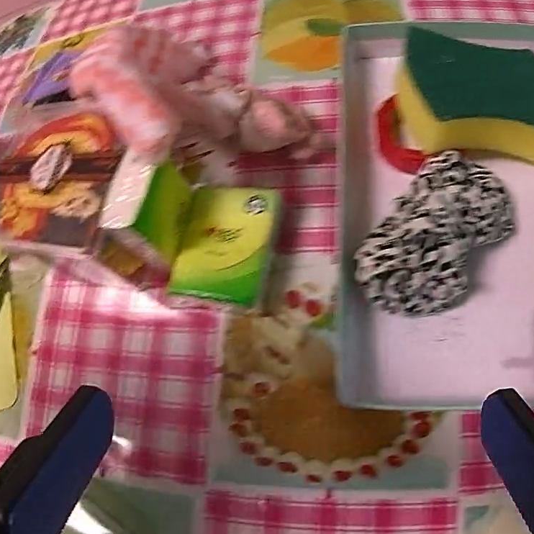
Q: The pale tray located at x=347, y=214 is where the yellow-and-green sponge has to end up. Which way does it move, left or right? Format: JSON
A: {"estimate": "left"}
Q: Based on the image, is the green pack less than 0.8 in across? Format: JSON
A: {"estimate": false}
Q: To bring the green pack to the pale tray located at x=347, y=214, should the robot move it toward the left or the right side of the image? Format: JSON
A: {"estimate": "right"}
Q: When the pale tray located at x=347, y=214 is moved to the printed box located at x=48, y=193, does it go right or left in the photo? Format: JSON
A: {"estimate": "left"}
